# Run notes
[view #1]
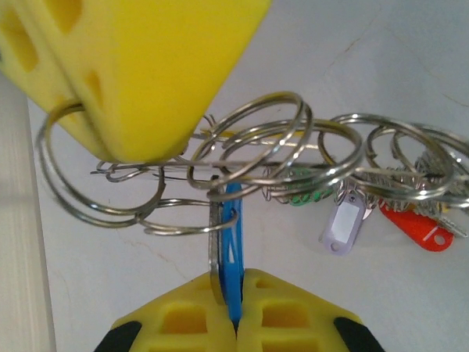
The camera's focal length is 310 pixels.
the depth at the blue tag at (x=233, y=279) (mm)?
68 millimeters
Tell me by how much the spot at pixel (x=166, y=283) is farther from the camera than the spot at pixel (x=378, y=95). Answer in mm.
125 millimeters
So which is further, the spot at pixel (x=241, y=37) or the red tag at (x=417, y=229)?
The red tag at (x=417, y=229)
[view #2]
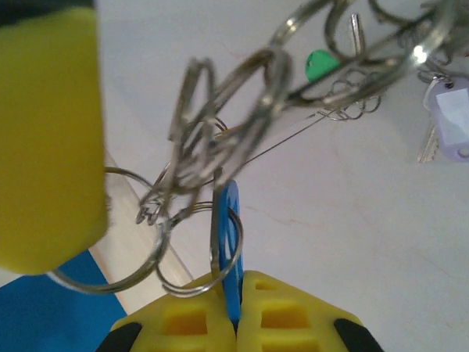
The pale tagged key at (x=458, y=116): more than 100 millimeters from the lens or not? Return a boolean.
True
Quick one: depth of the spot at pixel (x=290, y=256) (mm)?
334 millimeters
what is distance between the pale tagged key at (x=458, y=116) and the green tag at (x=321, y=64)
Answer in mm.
89 millimeters
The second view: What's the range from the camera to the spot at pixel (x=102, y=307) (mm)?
553 millimeters
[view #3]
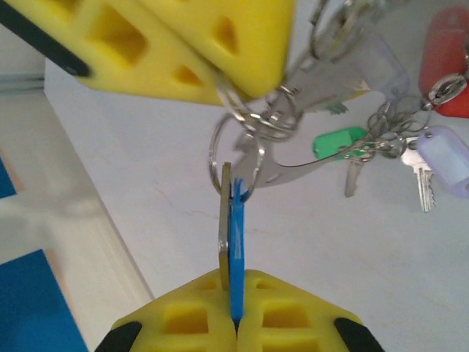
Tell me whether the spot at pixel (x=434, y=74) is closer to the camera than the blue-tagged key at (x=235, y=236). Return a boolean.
False
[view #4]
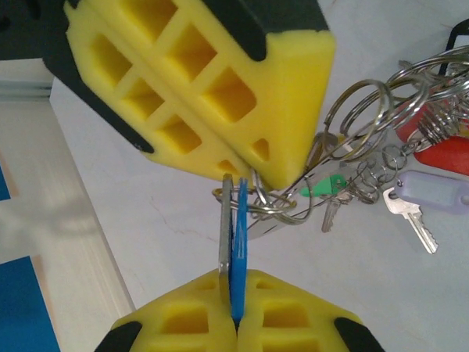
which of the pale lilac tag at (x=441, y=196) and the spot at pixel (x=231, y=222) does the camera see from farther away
The pale lilac tag at (x=441, y=196)
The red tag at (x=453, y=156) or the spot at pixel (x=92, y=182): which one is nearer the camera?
The red tag at (x=453, y=156)
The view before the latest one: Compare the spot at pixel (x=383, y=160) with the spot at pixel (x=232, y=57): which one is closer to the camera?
The spot at pixel (x=232, y=57)
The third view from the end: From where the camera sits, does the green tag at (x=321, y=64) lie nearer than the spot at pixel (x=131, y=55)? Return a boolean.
True
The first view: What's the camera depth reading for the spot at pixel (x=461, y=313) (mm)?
186 millimeters
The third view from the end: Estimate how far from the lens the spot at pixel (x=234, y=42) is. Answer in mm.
264 millimeters
